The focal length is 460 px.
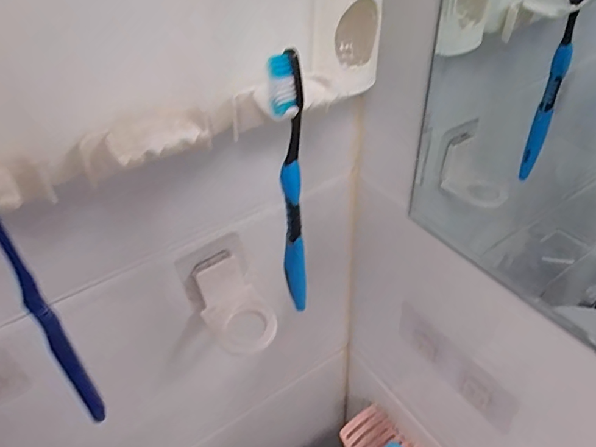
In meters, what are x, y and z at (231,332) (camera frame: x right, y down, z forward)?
(-0.057, 0.094, 0.402)

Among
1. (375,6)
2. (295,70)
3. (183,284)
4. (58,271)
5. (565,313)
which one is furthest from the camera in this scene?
(565,313)

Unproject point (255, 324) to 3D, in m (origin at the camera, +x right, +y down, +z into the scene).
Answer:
(-0.037, 0.088, 0.404)

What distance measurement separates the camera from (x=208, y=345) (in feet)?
1.524

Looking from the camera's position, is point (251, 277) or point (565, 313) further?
point (565, 313)

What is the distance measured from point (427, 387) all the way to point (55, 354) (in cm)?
52.4

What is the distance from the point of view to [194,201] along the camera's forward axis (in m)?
0.354

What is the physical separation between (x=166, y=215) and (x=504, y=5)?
299mm

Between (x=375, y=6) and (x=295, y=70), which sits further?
(x=375, y=6)

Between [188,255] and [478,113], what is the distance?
14.20 inches

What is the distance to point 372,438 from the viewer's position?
60.5 cm

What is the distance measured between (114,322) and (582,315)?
0.676 meters

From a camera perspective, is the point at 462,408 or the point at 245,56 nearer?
the point at 245,56

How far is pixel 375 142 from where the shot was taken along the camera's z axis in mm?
431

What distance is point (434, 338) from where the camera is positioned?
1.535ft

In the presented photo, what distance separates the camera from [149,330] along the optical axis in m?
0.411

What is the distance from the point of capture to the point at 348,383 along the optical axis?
71.5 centimetres

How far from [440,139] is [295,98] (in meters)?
0.322

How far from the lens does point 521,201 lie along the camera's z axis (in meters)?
0.717

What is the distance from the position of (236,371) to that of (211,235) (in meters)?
0.205

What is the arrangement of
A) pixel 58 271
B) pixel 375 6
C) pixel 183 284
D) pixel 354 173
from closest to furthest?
pixel 375 6 < pixel 58 271 < pixel 183 284 < pixel 354 173

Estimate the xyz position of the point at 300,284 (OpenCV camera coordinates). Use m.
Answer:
(0.002, 0.042, 0.319)

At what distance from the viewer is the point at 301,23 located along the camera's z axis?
0.257 metres
